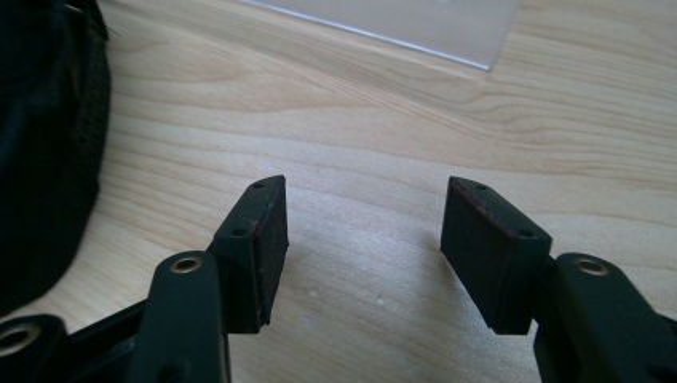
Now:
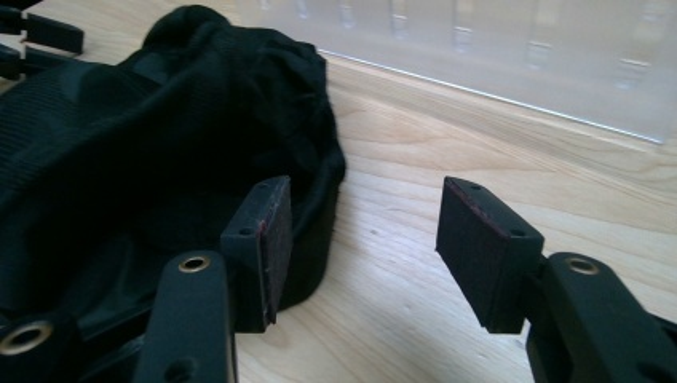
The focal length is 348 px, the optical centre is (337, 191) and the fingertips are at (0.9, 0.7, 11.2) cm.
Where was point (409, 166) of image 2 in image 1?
[210, 109]
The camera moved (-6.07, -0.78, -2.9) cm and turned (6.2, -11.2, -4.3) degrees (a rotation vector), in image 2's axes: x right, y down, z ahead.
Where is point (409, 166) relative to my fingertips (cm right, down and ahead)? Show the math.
In image 1: (210, 109)
Lens distortion: small
With the camera's turn undone = (210, 109) rotated by (-6.2, 11.2, 4.3) degrees = (289, 145)
Shift in x = 289 - 409 = -120 px
Pixels from centre = 289 - 337 = -48 px
Depth = (focal length · move right - pixels from centre · move ahead) / shift = (348 · (-6.07) - (-48) · (-2.9)) / (-120) = (-2112.36 - 139.2) / (-120) = -2251.56 / (-120) = 18.8 cm
Right of the camera = (x - centre x) · depth / focal length = (409 - 337) · 18.8 / 348 = 3.9 cm
Down from the camera = (y - centre y) · depth / focal length = (166 - 191) · 18.8 / 348 = -1.4 cm
Offset = (right, down, depth) - fingertips = (3.9, -1.4, 18.8) - (0.9, 0.7, 11.2) = (3.0, -2.1, 7.6) cm
Between the fingers? no
